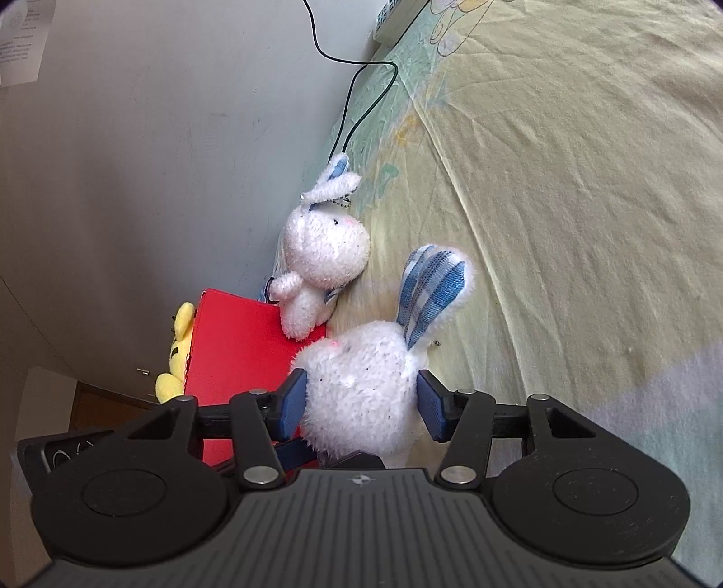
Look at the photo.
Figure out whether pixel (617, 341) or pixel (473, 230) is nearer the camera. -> Looks like pixel (617, 341).
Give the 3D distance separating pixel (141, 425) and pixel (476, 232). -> My estimate is 0.172 m.
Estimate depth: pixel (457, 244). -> Roughly 0.187 m from the viewpoint.
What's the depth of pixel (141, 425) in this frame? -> Its depth is about 0.067 m.
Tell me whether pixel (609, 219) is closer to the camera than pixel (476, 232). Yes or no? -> Yes.
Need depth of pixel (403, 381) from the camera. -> It's about 0.130 m away.
